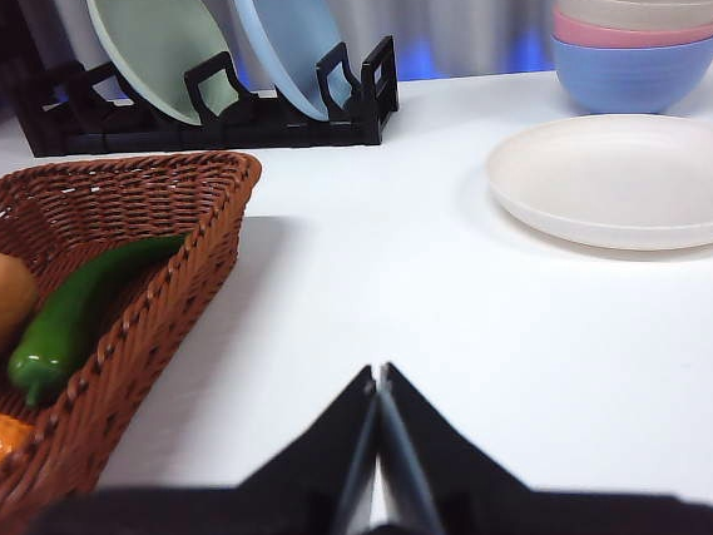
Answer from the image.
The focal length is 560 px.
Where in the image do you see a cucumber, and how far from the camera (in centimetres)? x=75, y=310, 30.2 cm
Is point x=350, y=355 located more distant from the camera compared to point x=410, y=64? no
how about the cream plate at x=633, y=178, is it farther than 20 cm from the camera yes
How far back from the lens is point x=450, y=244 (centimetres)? 39.0
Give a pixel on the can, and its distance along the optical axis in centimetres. can not visible
